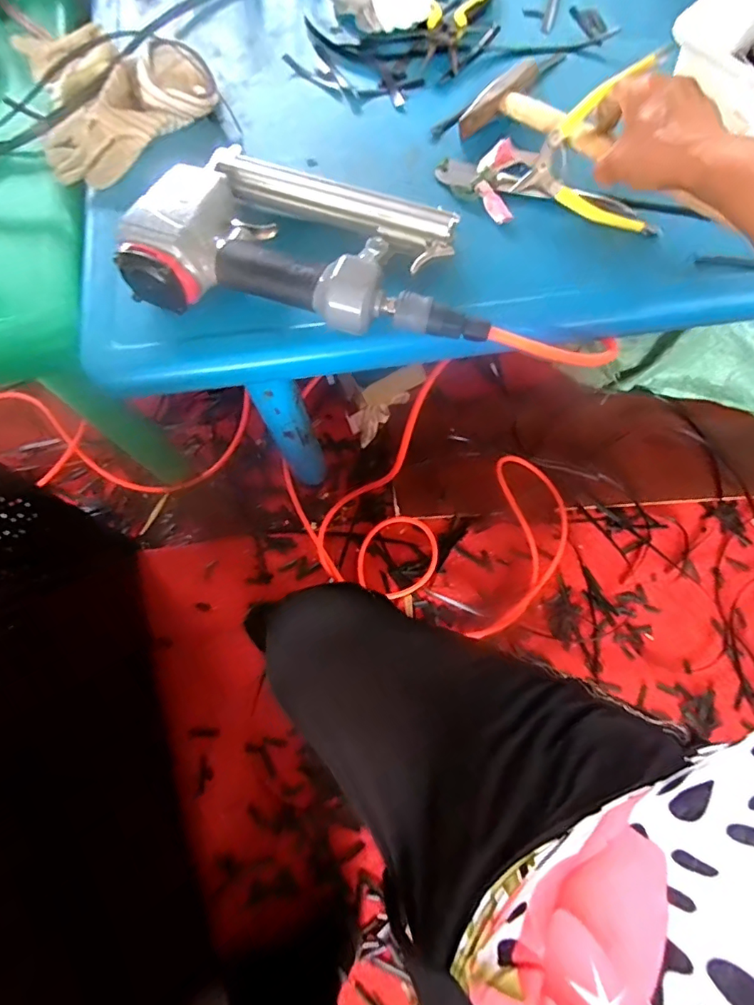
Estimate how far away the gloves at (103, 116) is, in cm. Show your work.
Edges: (34, 80), (215, 80)
Actual span ≈ 16.9 cm
Apparent span = 215 - 34 = 181 px
Focal length ≈ 510 px
Distance from the camera = focal length * actual span / apparent span = 510 * 16.9 / 181 = 47.6 cm
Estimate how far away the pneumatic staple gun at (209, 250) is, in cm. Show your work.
Edges: (124, 280), (489, 325)
Actual span ≈ 29.4 cm
Apparent span = sqrt((489 - 124)^2 + (325 - 280)^2) = 368 px
Distance from the camera = focal length * actual span / apparent span = 510 * 29.4 / 368 = 40.7 cm
